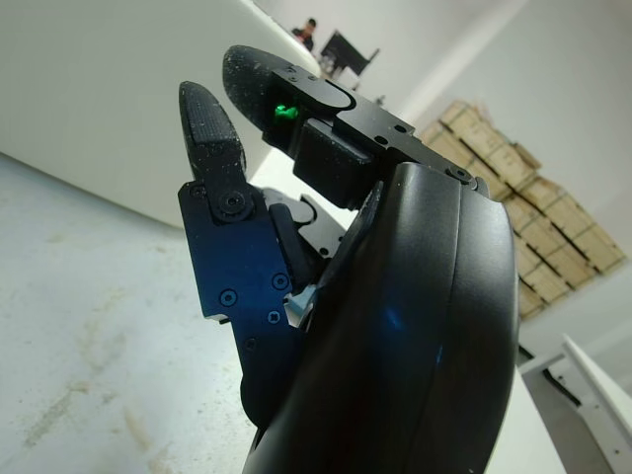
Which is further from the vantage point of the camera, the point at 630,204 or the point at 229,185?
the point at 630,204

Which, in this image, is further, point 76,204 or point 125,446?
point 76,204

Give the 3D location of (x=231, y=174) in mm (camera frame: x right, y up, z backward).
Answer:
(-20, 16, -80)

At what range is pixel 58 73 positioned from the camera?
0.592 ft

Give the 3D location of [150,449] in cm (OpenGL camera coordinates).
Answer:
(-8.2, -11.6, -15.5)

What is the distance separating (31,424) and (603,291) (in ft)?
12.54

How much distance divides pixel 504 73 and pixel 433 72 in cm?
66.7

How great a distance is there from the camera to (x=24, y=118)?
19.3cm

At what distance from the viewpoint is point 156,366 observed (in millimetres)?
186

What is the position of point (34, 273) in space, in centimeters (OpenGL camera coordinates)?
(-16.6, -2.5, -17.9)

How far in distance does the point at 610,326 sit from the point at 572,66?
2.36 meters

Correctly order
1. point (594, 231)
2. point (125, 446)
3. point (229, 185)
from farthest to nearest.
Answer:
point (594, 231) → point (125, 446) → point (229, 185)

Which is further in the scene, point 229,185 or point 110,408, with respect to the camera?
point 110,408

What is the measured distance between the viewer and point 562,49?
2.59 meters

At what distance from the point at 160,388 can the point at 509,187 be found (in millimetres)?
3449

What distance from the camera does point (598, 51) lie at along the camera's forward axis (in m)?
2.50

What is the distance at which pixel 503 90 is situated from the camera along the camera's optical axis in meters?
2.80

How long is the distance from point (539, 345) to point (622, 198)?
1618mm

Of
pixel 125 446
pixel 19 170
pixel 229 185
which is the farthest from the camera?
pixel 19 170

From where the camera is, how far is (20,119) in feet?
0.63

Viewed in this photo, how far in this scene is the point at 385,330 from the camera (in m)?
0.05

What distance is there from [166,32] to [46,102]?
0.09m

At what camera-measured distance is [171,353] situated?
19.7 centimetres
